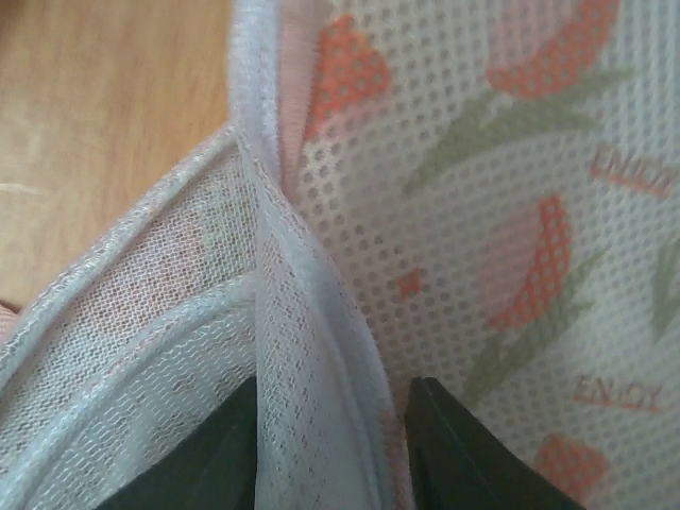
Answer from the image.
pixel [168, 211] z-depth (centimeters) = 8.7
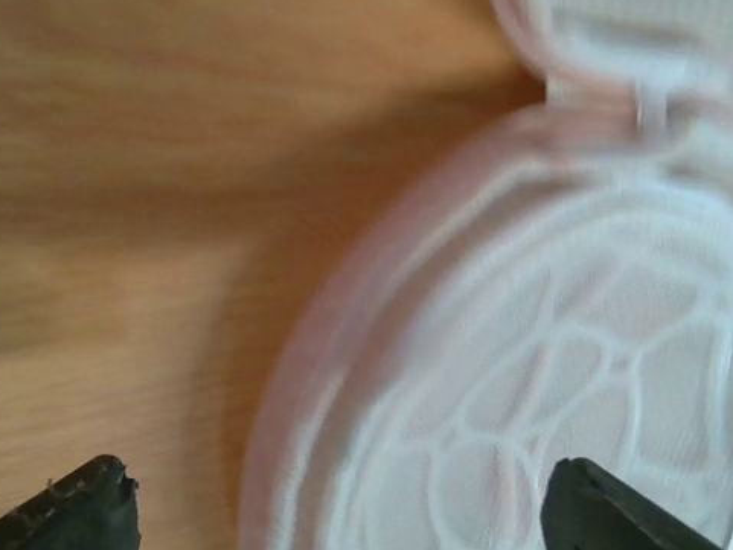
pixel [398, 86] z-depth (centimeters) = 12.8
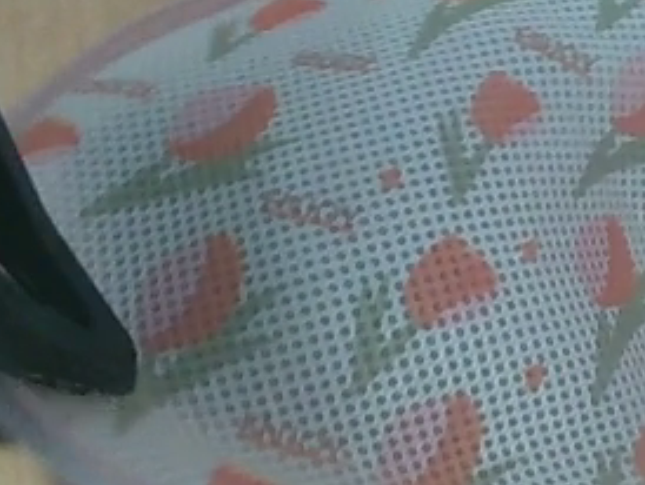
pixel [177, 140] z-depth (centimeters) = 22.6
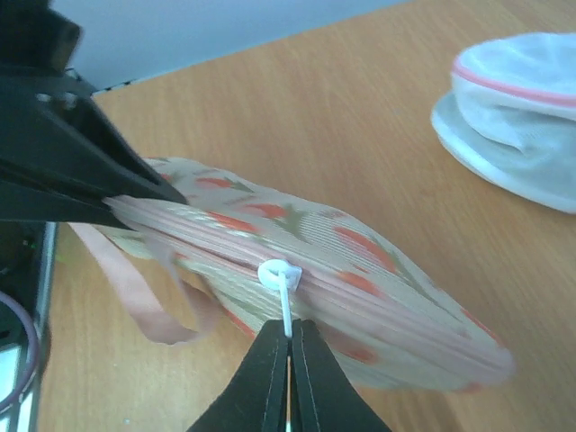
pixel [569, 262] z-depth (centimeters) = 26.8
